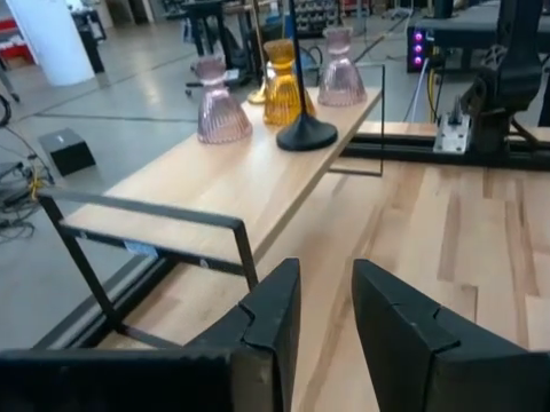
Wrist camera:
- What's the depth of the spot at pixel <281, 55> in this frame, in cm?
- The depth is 44.4 cm.
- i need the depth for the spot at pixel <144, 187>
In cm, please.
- The camera is 37.8 cm from the spot at pixel <144, 187>.
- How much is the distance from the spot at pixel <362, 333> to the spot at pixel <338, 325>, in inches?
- Close to 11.8 in.
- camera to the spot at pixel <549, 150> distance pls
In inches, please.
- Depth: 22.6 in.
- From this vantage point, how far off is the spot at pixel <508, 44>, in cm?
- Its depth is about 47.8 cm.
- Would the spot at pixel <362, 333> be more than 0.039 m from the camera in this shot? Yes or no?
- Yes.
